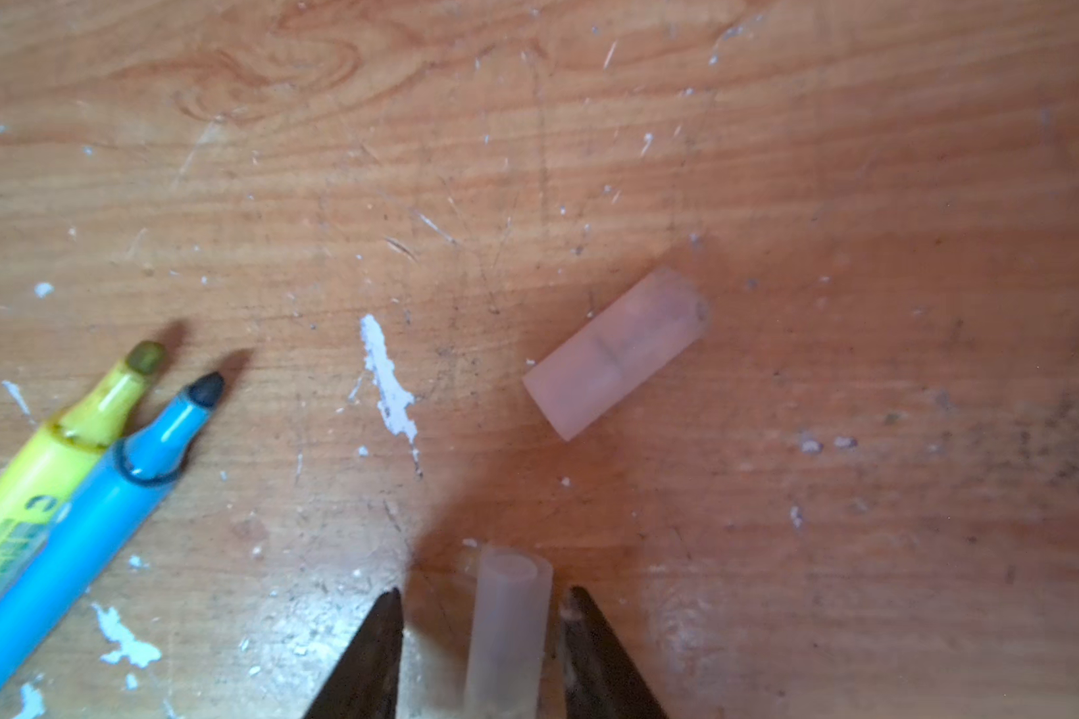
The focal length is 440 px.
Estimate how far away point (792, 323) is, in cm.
9.2
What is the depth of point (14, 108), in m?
0.112
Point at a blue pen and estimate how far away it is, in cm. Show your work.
Position in the image: (135, 475)
Opposite edges: (31, 561), (76, 600)
Apparent span = √((76 − 31)² + (600 − 561)²) = 60 px
True span ≈ 1.3 cm
Distance from the camera = focal length × true span ÷ apparent span = 440 × 1.3 ÷ 60 = 9.5 cm
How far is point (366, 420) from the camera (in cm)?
10.2
